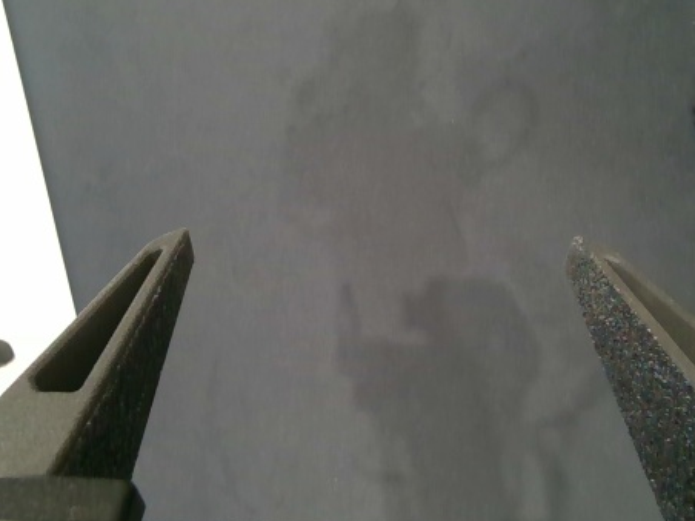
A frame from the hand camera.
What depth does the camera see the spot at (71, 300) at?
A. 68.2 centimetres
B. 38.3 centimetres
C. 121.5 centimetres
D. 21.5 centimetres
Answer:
B.
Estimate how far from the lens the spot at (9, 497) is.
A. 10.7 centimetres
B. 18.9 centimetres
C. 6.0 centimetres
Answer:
C.
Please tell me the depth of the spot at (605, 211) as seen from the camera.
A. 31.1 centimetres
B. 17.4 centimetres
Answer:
A.
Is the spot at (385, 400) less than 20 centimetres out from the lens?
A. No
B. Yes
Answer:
A.
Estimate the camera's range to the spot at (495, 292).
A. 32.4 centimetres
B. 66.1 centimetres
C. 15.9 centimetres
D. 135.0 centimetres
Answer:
A.
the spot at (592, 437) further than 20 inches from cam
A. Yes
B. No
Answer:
B.
